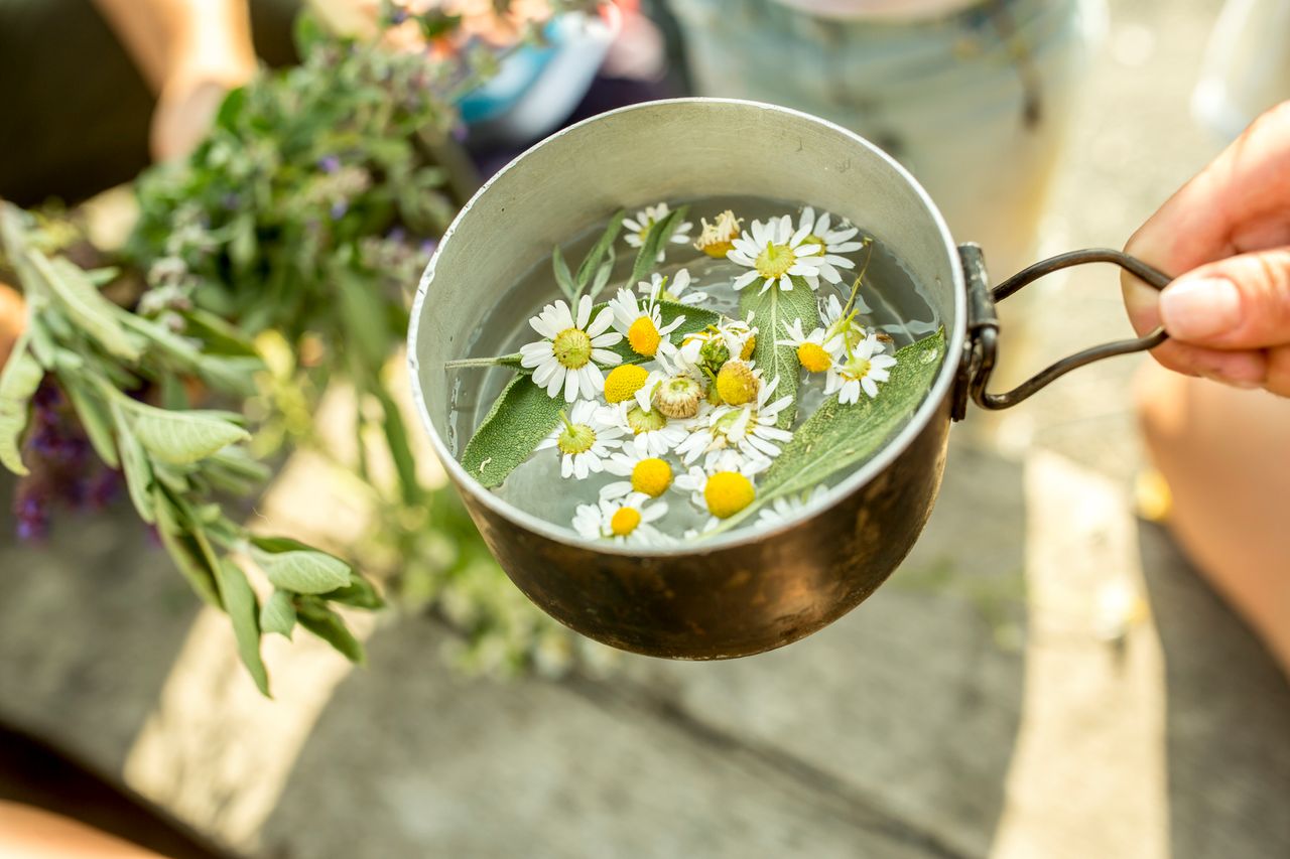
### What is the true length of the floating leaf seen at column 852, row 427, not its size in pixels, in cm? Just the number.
6.4

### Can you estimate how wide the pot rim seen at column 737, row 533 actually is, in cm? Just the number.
11.3

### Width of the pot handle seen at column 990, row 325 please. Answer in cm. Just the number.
3.5

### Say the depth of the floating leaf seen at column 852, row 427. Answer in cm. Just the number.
33.6

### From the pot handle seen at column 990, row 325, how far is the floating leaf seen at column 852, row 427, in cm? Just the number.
4.1

